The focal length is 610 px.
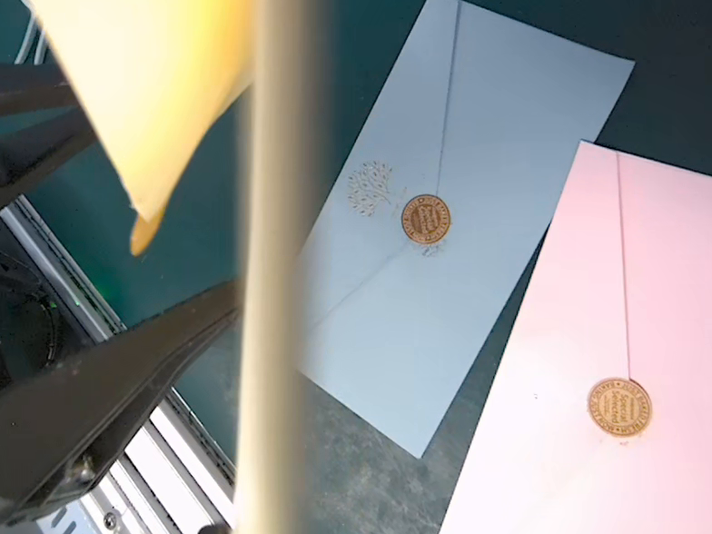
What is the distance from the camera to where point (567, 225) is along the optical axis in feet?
1.14

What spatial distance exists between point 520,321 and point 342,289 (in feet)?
0.31

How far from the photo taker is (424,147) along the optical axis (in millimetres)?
364

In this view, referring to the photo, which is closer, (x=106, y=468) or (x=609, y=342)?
(x=106, y=468)

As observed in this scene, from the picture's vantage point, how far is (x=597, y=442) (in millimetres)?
340

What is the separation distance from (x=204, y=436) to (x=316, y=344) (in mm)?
95

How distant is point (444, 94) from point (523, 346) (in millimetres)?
134

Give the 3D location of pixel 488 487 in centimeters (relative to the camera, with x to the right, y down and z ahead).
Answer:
(6.2, 10.4, 35.0)

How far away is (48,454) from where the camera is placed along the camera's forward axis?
11.9 cm

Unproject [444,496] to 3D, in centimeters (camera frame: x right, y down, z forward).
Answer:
(4.2, 11.2, 35.5)

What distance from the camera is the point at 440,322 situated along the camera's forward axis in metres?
0.36

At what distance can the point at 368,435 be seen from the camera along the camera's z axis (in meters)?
0.37

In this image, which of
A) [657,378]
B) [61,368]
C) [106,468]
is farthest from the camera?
[657,378]

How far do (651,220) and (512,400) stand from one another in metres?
0.11

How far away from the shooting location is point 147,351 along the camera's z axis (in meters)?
0.13

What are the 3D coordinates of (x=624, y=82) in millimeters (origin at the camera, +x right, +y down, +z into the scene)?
(129, -88, 343)

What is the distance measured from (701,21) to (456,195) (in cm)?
13.5

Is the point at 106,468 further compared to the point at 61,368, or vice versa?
the point at 106,468

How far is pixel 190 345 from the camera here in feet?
0.46

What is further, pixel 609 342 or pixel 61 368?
pixel 609 342

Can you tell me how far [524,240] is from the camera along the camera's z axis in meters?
0.35

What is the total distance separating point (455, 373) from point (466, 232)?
0.07 metres

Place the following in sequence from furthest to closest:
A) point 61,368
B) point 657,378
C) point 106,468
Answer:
1. point 657,378
2. point 106,468
3. point 61,368
